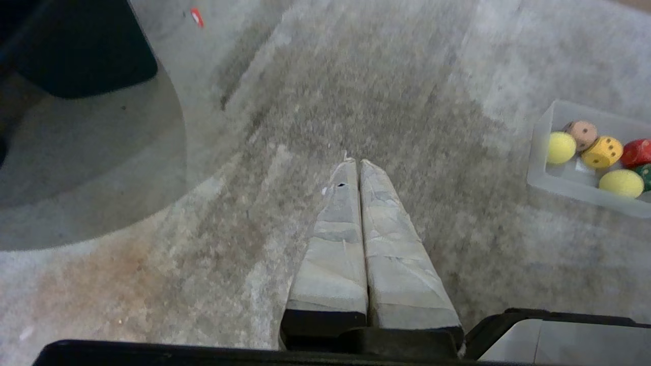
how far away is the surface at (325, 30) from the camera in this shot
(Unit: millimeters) 805 millimeters
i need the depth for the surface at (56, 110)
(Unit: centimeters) 74 centimeters
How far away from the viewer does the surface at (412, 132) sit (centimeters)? 72 centimeters
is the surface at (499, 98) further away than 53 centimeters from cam yes
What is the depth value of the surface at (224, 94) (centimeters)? 75 centimeters
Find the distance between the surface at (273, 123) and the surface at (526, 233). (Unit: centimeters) 57 centimeters
